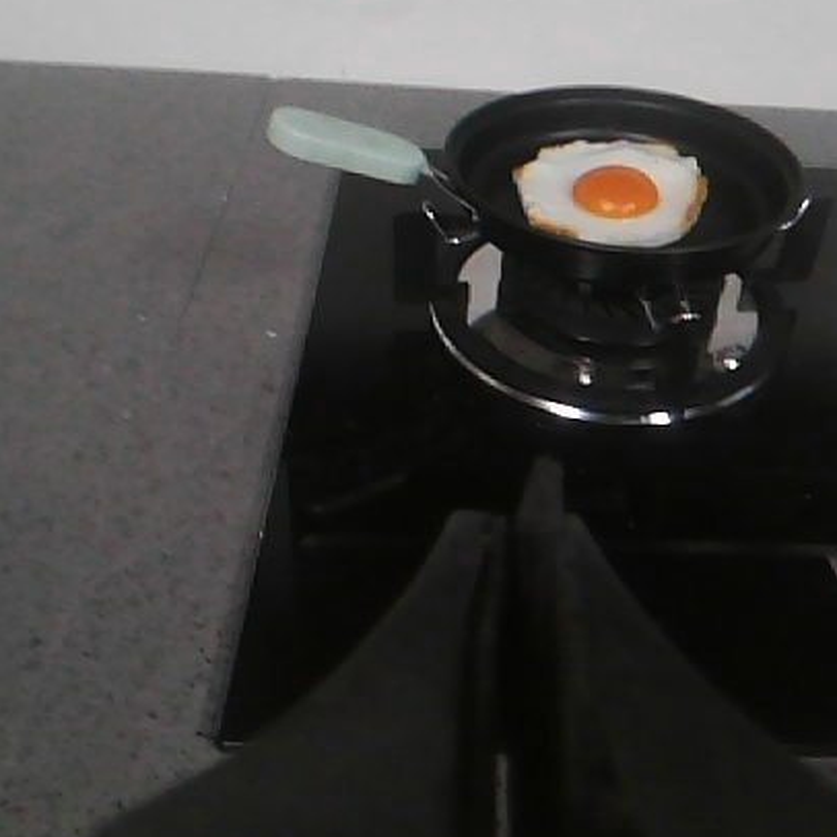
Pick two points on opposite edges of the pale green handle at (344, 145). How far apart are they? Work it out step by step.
Real span ≈ 6.7 cm
Opposite edges: (269, 126), (430, 167)
Span in pixels = √((430 - 269)² + (167 - 126)²) = 166 px
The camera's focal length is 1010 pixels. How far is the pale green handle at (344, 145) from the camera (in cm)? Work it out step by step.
Distance from the camera = focal length · real span / span in pixels = 1010 · 6.7 / 166 = 40.8 cm
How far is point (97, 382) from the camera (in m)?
0.451
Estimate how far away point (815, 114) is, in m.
0.744
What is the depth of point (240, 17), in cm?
69.3
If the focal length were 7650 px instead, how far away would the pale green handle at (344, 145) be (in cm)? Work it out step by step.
Distance from the camera = focal length · real span / span in pixels = 7650 · 6.7 / 166 = 308.8 cm
